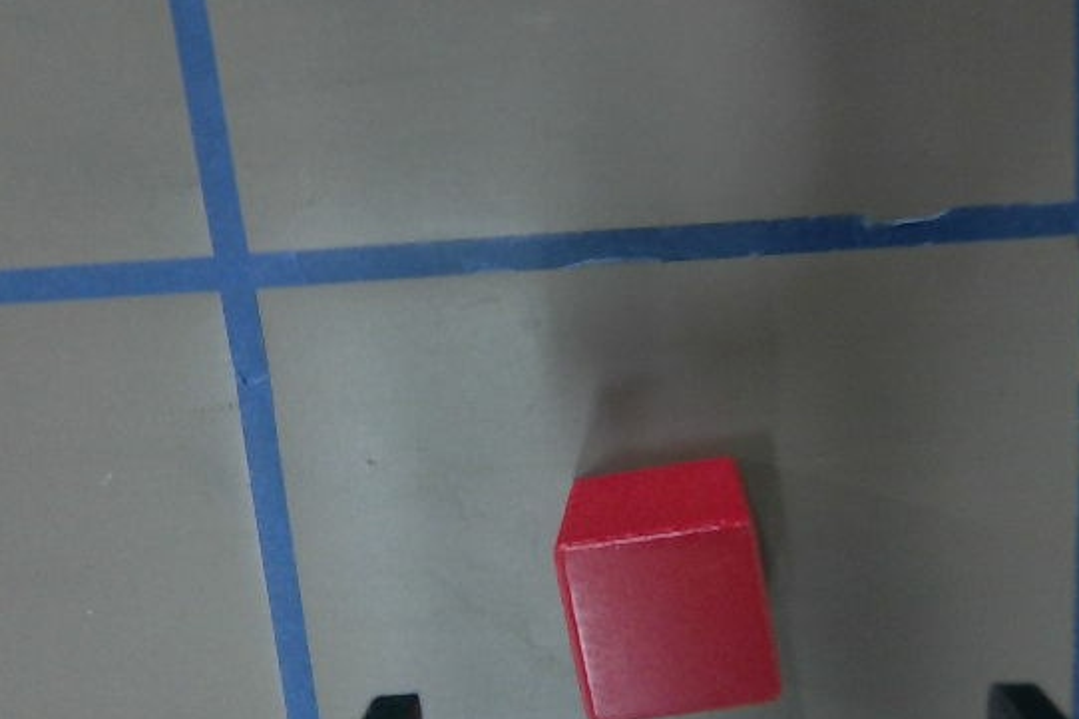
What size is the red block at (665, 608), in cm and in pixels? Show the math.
Physical span ≈ 6.5 cm
Endpoints: (642, 471), (684, 712)
Apparent span = √((684 − 642)² + (712 − 471)²) = 245 px
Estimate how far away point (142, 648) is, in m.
0.284
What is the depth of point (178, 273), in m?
0.258
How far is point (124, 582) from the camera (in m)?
0.279
